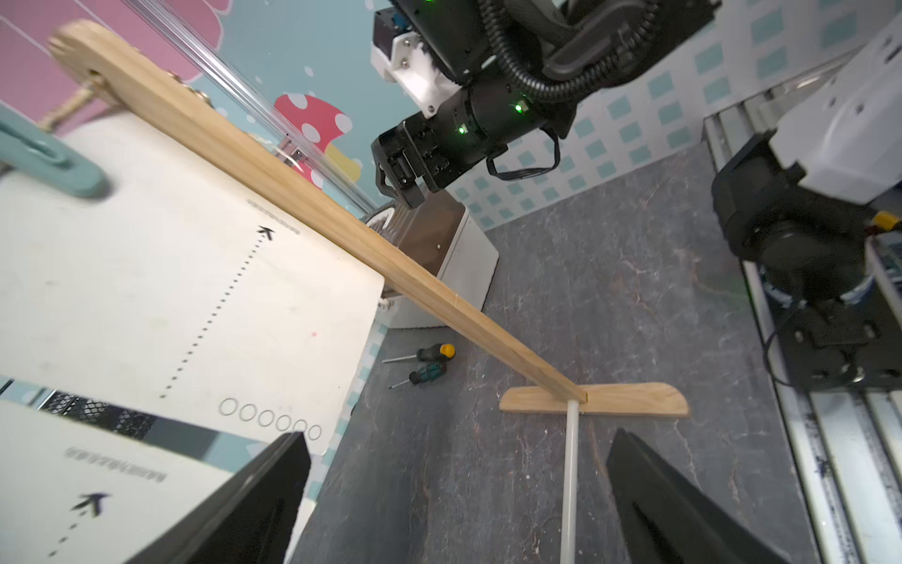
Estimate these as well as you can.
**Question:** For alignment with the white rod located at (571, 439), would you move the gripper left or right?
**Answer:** Right.

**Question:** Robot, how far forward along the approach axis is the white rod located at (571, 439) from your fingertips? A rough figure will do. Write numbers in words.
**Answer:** Seven inches.

